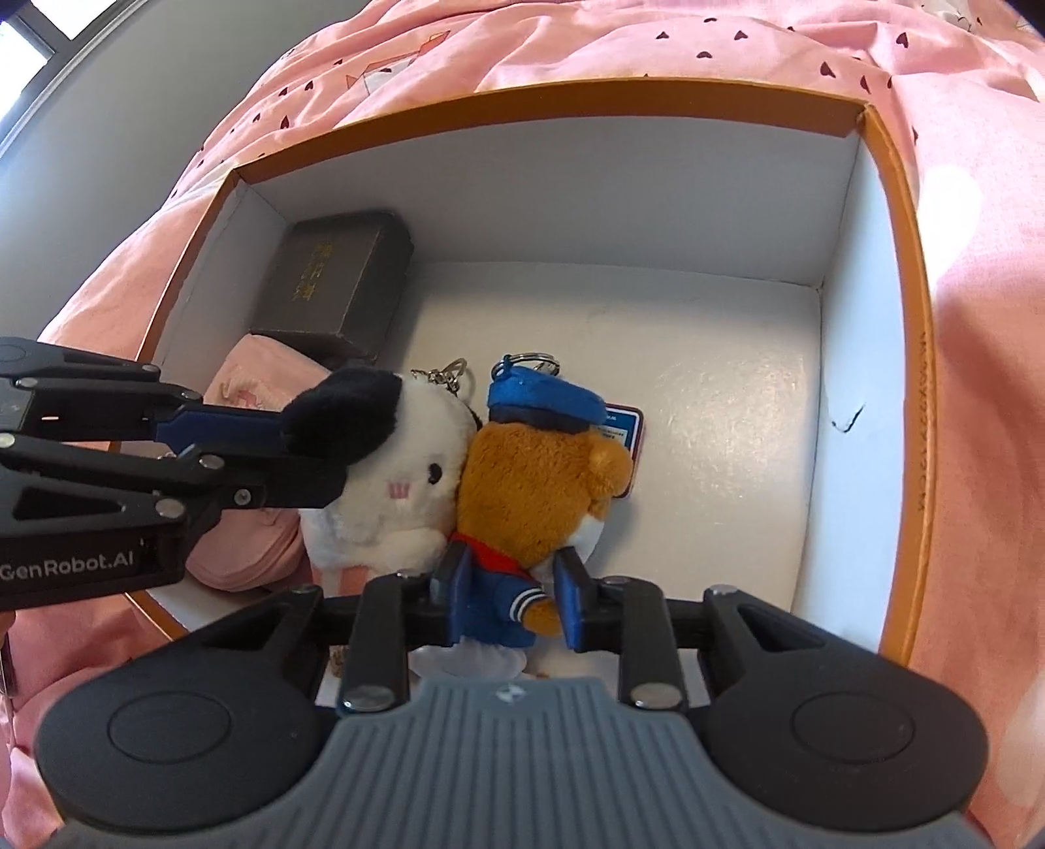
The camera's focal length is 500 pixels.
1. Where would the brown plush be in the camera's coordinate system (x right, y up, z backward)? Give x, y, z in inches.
(0.2, -0.5, -6.0)
